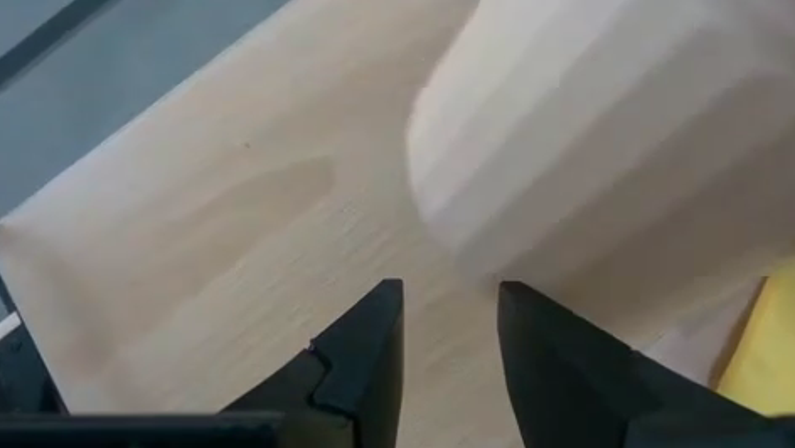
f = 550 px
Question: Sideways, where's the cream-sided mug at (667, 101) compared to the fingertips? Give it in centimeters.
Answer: right 2.7 cm

